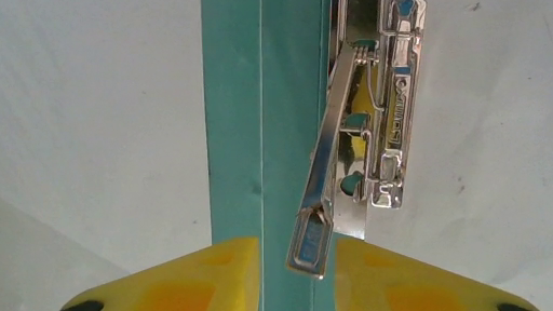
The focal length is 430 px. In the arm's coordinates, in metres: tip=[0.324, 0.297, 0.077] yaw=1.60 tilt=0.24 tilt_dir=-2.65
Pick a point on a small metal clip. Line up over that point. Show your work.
Small metal clip: pixel (356, 171)
Where the gripper would land: (298, 254)
Gap right in the image ≈ 0.015 m
Gap up in the image ≈ 0.001 m
Image right, in the arm's axes = (cos(yaw), sin(yaw)) = (cos(1.60), sin(1.60)) = (-0.029, 1.000)
Image up, in the arm's axes = (-sin(yaw), cos(yaw)) = (-1.000, -0.029)
Move = gap right × image right + gap up × image up = 0.015 × (-0.029, 1.000) + 0.001 × (-1.000, -0.029) = (-0.001, 0.015) m
Goal = tip + move = (0.324, 0.297) + (-0.001, 0.015) = (0.323, 0.312) m
Distance to move = √((-0.001)² + 0.015²) = 0.015 m
Lined up to begin with (within 0.02 m)? 0.015 < 0.02, so yes
